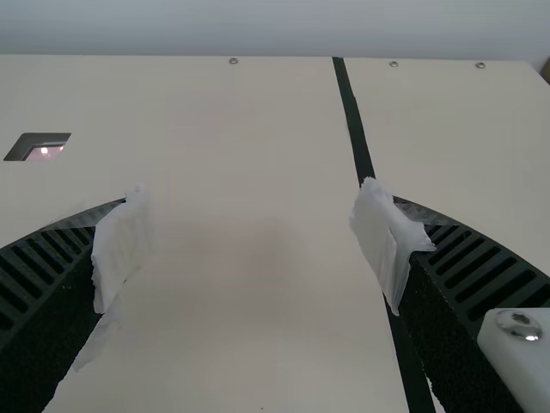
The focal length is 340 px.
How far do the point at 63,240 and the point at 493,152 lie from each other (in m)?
0.460

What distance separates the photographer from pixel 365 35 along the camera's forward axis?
0.562m

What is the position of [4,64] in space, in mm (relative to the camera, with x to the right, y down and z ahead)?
(-410, -213, 505)

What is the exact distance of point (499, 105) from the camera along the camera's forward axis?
469 millimetres

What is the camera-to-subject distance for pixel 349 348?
0.263m

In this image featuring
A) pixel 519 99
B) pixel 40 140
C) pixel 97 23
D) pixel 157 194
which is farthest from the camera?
pixel 97 23

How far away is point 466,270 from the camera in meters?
0.075

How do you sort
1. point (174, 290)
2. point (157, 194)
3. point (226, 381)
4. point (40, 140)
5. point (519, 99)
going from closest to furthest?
point (226, 381), point (174, 290), point (157, 194), point (40, 140), point (519, 99)

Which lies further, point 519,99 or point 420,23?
point 420,23

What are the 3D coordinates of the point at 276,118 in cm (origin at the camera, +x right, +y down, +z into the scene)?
(0.1, -11.5, 44.0)

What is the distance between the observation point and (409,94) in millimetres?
481

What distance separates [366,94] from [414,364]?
0.360m

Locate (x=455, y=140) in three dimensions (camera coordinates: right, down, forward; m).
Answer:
(0.225, -0.082, 0.419)

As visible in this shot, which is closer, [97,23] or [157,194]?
[157,194]

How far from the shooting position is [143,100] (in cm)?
45.8

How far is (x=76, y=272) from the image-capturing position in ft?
0.259

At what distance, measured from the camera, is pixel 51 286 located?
0.072m

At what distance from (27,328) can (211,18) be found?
1.878 ft

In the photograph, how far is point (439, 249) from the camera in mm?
82

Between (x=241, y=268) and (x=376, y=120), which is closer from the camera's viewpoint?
(x=241, y=268)

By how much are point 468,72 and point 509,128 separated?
5.43 inches

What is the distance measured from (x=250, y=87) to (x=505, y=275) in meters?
0.458

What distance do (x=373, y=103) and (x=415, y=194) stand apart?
0.165 meters
